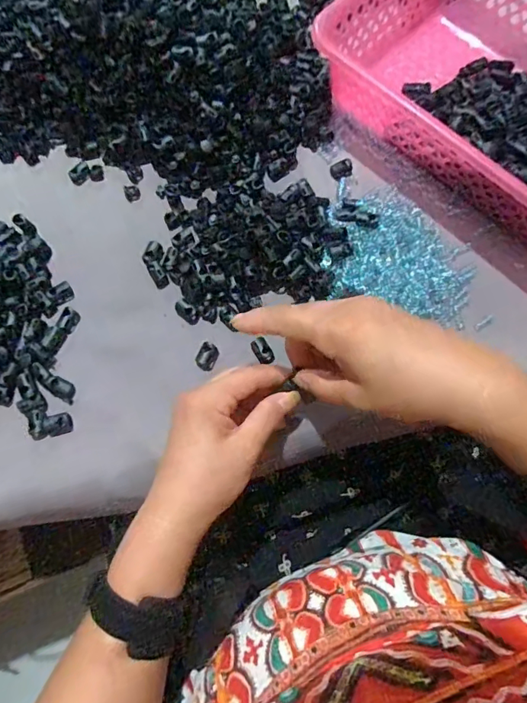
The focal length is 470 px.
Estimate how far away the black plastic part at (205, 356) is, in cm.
38.5
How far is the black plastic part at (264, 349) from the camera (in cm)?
38.4
